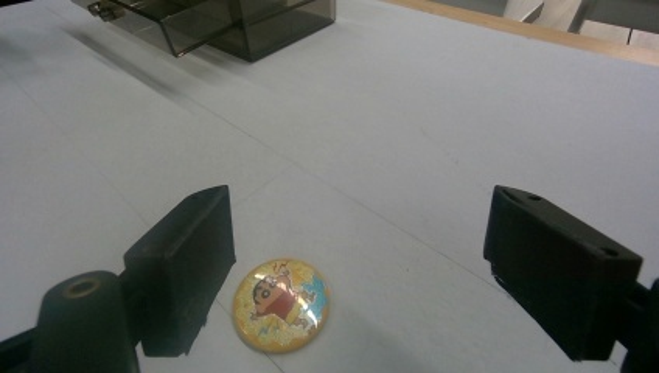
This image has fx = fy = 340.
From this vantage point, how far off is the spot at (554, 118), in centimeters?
About 25.5 centimeters.

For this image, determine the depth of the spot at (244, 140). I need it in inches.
About 9.8 inches.

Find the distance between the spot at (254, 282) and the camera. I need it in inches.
About 6.3 inches.

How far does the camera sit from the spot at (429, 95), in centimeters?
About 28.2 centimeters.

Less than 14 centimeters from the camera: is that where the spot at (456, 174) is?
No.

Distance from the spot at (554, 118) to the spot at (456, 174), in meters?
About 0.107 meters.

